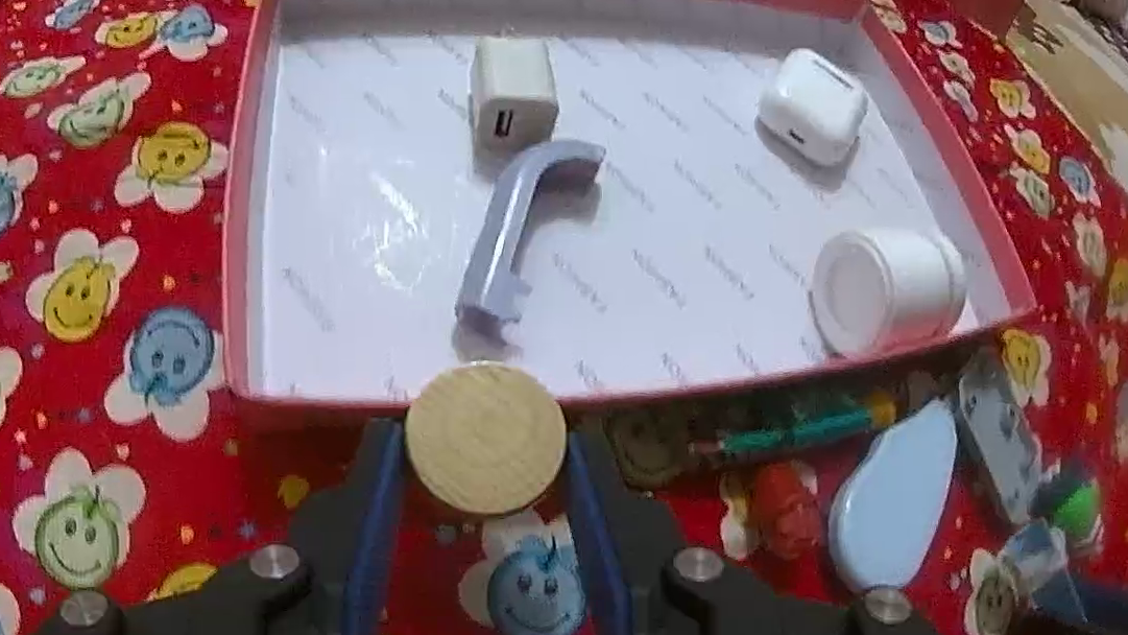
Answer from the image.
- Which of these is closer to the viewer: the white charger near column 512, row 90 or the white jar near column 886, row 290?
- It looks like the white jar is nearer.
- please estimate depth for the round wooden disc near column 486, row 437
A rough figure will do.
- The camera is 12 centimetres from the round wooden disc near column 486, row 437.
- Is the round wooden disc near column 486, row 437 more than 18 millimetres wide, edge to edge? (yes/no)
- yes
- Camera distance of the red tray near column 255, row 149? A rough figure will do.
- 18 centimetres, roughly.
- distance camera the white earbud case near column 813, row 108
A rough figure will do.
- That's 22 centimetres.
